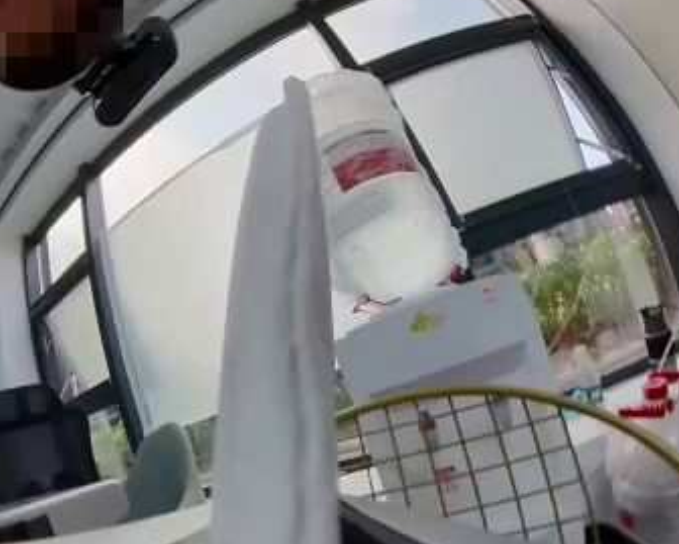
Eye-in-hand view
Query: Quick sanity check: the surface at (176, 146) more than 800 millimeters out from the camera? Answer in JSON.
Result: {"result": true}
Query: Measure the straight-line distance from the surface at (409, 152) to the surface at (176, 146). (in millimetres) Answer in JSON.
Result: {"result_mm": 1551}
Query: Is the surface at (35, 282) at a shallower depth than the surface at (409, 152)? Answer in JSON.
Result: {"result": false}
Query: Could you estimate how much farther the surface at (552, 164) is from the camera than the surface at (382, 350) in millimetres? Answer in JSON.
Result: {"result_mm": 762}
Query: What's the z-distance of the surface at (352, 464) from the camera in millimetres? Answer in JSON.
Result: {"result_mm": 992}
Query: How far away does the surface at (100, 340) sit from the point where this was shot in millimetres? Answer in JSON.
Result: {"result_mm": 1543}
